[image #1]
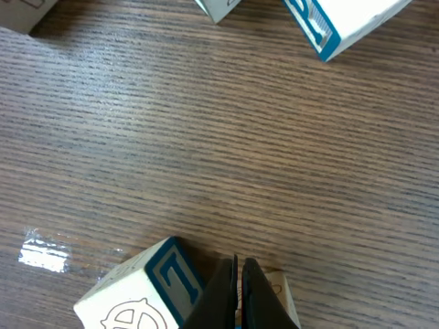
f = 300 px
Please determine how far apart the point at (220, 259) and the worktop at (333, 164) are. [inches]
The 3D distance between the point at (220, 259) and the worktop at (333, 164) comes to 2.3 in.

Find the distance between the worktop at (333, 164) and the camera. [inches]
Measured from the camera, the worktop at (333, 164) is 4.3 in away.

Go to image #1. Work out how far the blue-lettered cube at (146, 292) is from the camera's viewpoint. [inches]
The distance from the camera to the blue-lettered cube at (146, 292) comes out to 3.7 in.

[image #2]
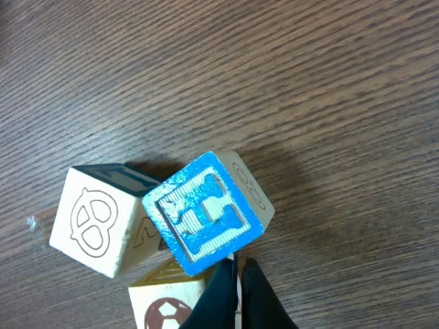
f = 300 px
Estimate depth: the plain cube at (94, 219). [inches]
The scene depth at the plain cube at (94, 219) is 4.0 in.

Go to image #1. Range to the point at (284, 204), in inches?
The distance from the camera to the point at (284, 204) comes out to 4.5 in.

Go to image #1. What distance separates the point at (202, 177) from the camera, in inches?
Relative to the camera, the point at (202, 177) sits at a depth of 4.7 in.

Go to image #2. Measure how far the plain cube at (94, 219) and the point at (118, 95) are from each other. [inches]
The distance of the plain cube at (94, 219) from the point at (118, 95) is about 2.3 in.

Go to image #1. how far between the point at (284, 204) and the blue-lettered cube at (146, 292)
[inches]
The distance of the point at (284, 204) from the blue-lettered cube at (146, 292) is about 2.3 in.

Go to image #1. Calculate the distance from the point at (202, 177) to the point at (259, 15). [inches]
The 3D distance between the point at (202, 177) and the point at (259, 15) comes to 2.5 in.

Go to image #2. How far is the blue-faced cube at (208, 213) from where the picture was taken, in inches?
The blue-faced cube at (208, 213) is at a depth of 3.6 in.

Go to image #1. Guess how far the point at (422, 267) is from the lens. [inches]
The scene depth at the point at (422, 267) is 4.3 in.

